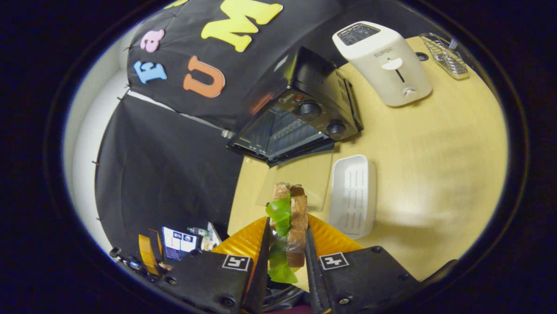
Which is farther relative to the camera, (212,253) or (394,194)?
(394,194)

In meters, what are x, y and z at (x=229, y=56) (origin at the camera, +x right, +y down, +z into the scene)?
(-0.237, -0.548, 0.537)

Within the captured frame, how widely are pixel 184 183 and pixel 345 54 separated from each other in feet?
4.57

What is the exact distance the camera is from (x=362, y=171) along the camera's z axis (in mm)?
224

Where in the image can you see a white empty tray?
[353,194]

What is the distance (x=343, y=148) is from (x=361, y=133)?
55 mm

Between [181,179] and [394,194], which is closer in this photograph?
[394,194]

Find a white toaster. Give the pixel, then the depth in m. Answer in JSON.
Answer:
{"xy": [383, 64], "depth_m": 0.136}

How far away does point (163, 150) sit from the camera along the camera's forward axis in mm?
1077

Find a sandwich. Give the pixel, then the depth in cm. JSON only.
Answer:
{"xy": [290, 219], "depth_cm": 10.9}

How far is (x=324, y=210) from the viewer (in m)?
0.27

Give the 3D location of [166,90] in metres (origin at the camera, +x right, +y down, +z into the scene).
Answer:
(-0.733, -0.489, 0.667)

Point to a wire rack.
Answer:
(446,54)

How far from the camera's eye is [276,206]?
0.12 meters

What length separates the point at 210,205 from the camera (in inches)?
45.48

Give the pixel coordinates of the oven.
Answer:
[297, 122]

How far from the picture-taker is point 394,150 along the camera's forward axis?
19.8 centimetres

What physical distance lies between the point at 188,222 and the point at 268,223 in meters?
1.33

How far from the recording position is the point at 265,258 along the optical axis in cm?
7.5

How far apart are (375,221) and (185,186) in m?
1.35

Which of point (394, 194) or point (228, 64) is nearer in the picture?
point (394, 194)

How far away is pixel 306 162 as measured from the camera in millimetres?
394
